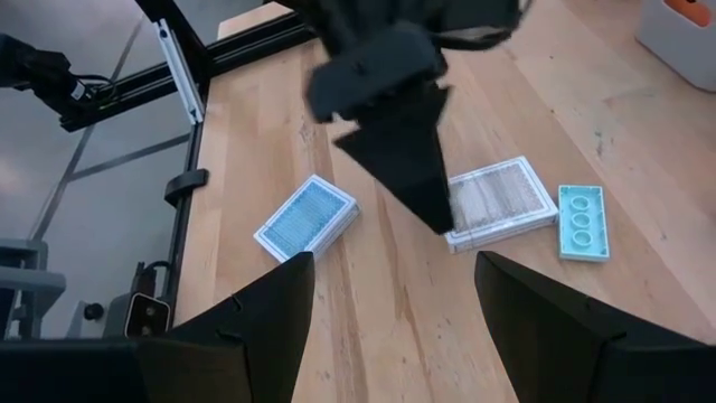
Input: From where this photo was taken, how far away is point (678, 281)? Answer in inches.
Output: about 9.8 in
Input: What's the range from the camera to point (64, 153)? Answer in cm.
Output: about 229.8 cm
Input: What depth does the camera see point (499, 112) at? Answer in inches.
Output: about 15.0 in
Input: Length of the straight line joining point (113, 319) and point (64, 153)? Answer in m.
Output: about 2.647 m
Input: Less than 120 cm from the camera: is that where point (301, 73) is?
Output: yes
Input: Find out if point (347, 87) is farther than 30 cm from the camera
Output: no
